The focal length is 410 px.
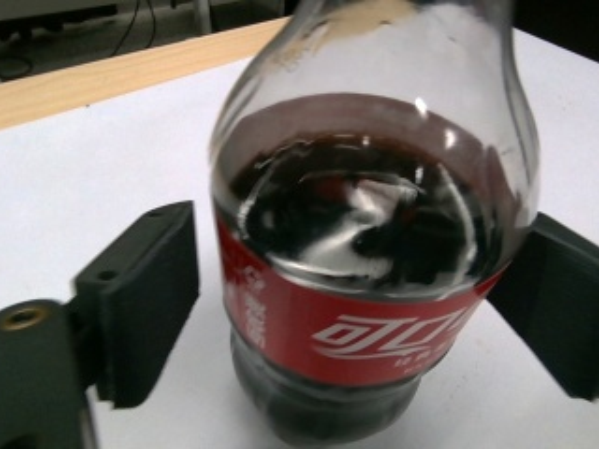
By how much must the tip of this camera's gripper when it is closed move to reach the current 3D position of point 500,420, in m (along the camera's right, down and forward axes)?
(0.058, 0.063, 0.030)

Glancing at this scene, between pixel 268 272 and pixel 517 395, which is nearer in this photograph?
pixel 268 272

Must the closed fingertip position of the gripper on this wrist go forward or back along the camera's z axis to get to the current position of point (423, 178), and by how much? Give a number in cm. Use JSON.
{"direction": "back", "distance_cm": 4.3}

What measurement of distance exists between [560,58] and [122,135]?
0.38 meters

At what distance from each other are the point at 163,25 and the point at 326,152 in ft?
6.36

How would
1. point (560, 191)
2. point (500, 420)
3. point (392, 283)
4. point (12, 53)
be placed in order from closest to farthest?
point (392, 283) → point (500, 420) → point (560, 191) → point (12, 53)

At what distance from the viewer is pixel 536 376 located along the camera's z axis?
153mm

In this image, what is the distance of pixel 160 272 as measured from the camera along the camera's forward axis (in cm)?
8.0

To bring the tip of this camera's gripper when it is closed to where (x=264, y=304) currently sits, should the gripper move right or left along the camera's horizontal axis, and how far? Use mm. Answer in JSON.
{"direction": "left", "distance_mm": 20}

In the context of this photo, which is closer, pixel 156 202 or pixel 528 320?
pixel 528 320

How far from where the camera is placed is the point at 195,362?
0.15 meters

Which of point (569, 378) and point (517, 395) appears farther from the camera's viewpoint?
point (517, 395)

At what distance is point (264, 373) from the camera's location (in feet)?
0.29

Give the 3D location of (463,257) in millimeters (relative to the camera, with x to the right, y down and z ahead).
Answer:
(28, 6, 67)

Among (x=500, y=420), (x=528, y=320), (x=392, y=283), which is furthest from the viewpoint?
(x=500, y=420)

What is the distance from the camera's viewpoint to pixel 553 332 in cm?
7.9

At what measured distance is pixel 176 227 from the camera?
0.09 metres

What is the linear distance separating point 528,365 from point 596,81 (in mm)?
303

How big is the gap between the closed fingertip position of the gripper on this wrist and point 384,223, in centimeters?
4.6

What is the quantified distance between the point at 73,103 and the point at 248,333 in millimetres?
276

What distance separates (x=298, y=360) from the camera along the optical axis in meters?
0.08

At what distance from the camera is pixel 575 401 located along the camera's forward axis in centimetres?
14.8

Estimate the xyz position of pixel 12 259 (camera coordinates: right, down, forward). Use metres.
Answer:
(-0.123, 0.015, 0.175)

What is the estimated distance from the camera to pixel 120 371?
0.230 feet

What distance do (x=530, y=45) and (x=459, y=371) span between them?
355 millimetres

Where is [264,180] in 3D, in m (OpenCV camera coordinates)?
(-0.006, -0.008, 0.072)
